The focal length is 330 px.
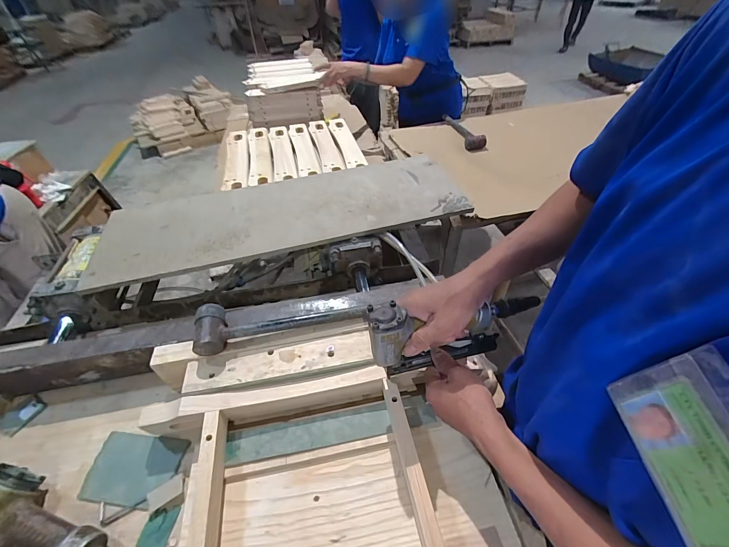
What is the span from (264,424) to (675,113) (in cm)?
60.3

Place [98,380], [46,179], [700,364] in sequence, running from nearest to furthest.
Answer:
1. [700,364]
2. [98,380]
3. [46,179]

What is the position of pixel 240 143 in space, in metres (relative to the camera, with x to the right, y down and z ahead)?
(-0.452, -0.475, 1.188)

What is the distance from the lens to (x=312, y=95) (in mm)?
1362

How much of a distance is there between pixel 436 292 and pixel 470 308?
46mm

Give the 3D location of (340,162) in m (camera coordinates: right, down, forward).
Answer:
(-0.076, -0.355, 1.043)

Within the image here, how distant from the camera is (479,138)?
118.6 cm

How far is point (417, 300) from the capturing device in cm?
42.5

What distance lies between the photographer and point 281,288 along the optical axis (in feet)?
2.409

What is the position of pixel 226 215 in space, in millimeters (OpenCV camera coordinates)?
(-330, -139, 778)

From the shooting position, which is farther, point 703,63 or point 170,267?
point 170,267

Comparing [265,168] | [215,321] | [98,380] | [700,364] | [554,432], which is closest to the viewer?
[700,364]

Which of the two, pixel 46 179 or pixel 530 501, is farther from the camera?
pixel 46 179

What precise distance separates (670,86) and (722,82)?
0.145 feet

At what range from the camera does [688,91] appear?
21.7cm

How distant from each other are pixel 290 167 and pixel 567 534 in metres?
1.061

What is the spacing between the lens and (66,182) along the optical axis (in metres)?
1.735

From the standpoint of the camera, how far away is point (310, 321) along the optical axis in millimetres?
562

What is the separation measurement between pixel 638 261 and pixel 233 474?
0.538m

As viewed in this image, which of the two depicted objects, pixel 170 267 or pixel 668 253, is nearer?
pixel 668 253

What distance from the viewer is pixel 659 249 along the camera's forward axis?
211 mm

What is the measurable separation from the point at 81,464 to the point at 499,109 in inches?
110.01

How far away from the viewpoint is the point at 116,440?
0.527 m
